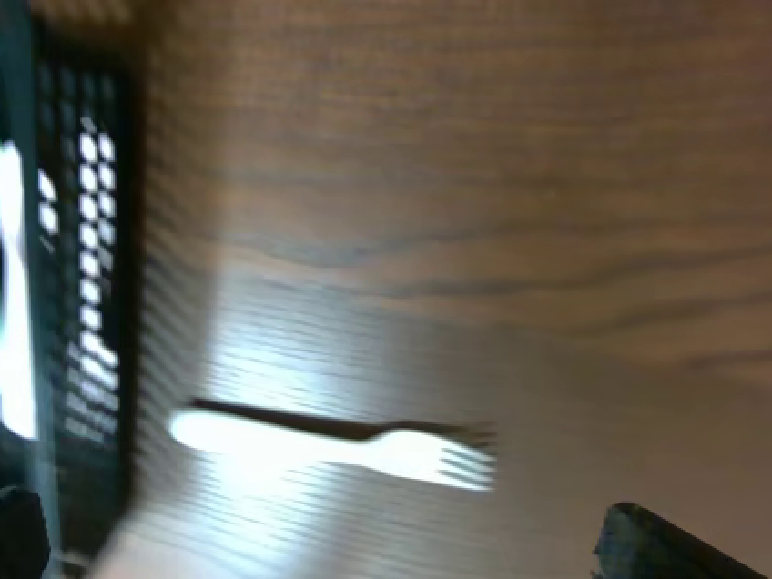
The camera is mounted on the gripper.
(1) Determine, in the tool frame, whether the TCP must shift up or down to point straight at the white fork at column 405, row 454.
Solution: down
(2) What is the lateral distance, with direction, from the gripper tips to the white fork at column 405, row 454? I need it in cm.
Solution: right: 4.2 centimetres
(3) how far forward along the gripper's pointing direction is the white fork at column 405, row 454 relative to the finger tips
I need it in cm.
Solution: 16.7 centimetres
